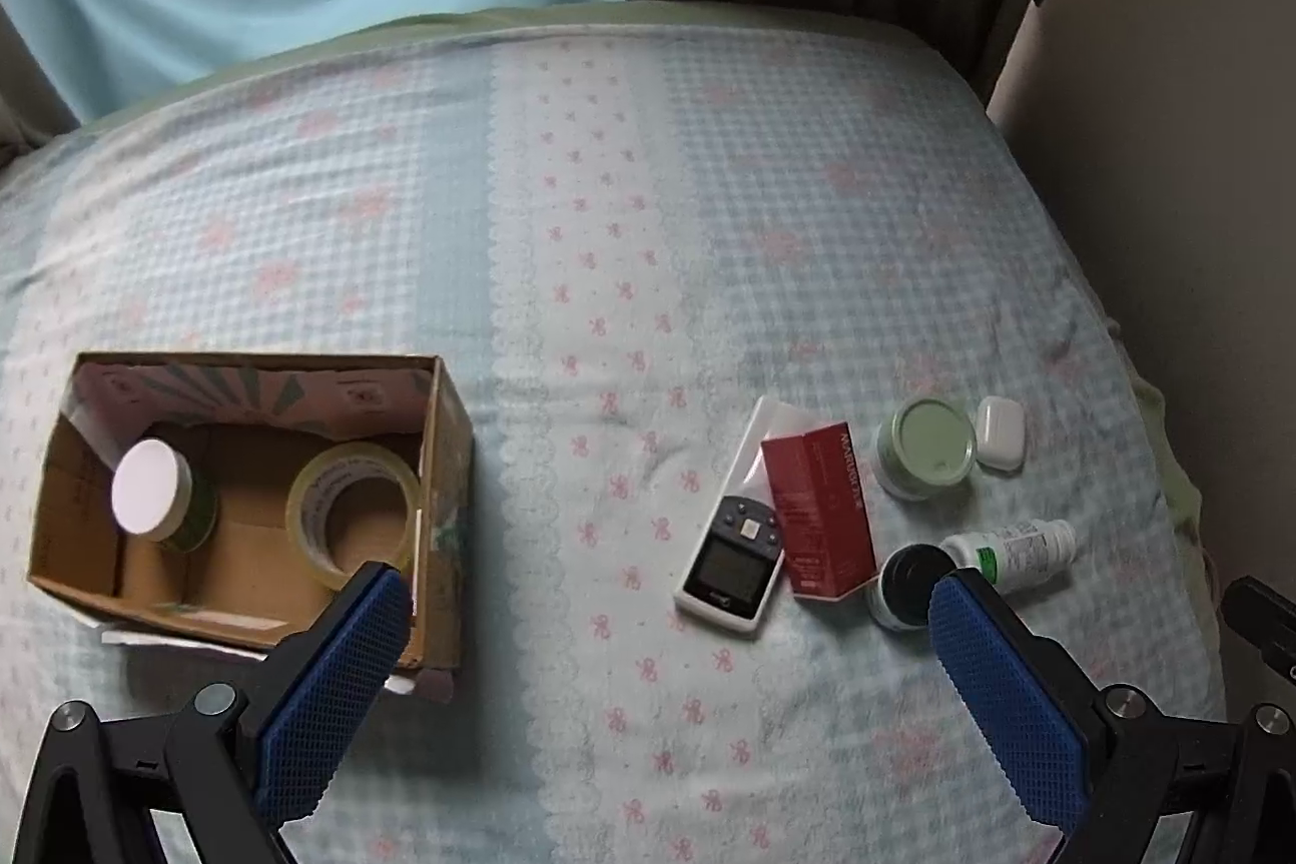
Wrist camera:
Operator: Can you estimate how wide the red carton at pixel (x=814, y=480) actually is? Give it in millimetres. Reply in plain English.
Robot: About 55 millimetres, judging by the image.
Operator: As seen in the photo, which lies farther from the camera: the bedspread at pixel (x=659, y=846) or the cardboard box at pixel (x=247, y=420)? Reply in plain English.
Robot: The cardboard box, I'd say.
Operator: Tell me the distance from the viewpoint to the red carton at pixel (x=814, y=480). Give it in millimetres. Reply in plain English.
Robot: 356 millimetres.
